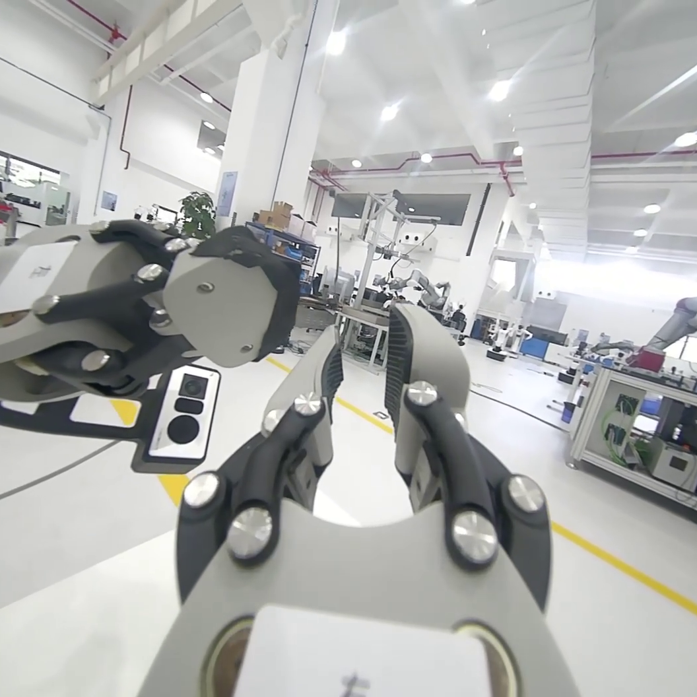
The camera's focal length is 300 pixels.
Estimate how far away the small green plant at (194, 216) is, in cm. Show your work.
True span ≈ 54.2 cm
Opposite edges: (181, 216), (214, 216)
Apparent span = 214 - 181 = 33 px
Depth = focal length * true span / apparent span = 300 * 54.2 / 33 = 492.7 cm
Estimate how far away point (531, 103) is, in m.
4.142
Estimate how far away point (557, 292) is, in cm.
708.4
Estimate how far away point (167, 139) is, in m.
6.907
